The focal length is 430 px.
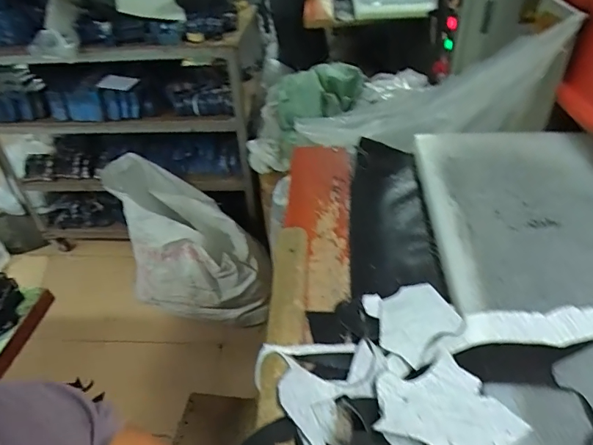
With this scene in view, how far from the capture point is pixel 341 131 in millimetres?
1072

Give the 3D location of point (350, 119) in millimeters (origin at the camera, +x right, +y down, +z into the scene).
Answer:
(134, -256, 1071)

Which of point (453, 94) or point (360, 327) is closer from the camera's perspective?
point (360, 327)

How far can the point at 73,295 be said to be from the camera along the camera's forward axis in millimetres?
1785

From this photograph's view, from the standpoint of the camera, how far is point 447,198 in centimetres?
70.0

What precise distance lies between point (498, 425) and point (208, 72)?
5.554 ft

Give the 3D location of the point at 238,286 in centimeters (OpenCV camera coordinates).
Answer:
(-22.1, 24.1, 163.7)

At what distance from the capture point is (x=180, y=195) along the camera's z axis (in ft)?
5.683

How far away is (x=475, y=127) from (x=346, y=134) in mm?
296

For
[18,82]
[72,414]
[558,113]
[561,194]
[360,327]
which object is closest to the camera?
[72,414]

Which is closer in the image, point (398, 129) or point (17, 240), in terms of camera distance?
point (398, 129)

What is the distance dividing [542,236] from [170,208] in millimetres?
1425

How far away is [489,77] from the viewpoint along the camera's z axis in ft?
2.780

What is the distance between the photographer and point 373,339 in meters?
0.531

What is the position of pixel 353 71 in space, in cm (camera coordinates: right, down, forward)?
(20.8, -55.3, 158.3)

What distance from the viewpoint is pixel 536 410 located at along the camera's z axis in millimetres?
432

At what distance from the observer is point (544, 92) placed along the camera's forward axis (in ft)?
2.739

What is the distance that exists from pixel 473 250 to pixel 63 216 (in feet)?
6.121

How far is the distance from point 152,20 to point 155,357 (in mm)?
1243

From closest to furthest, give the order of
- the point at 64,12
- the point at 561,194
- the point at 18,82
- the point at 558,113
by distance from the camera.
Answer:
1. the point at 561,194
2. the point at 558,113
3. the point at 64,12
4. the point at 18,82

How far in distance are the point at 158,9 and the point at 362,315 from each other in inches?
46.31

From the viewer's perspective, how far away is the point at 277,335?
19.58 inches

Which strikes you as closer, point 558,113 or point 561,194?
point 561,194
